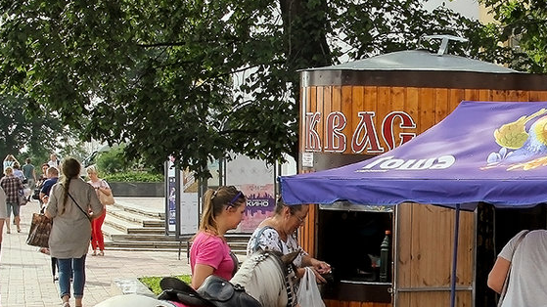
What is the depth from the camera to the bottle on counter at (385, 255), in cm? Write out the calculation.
Edges: (386, 229), (384, 282)
Real span across the view ≈ 39.2 cm
Span in the image = √((386 − 384)² + (282 − 229)²) = 53 px
Focal length ≈ 1310 px
Distance from the camera = focal length × real span ÷ span in the image = 1310 × 39.2 ÷ 53 = 968.9 cm
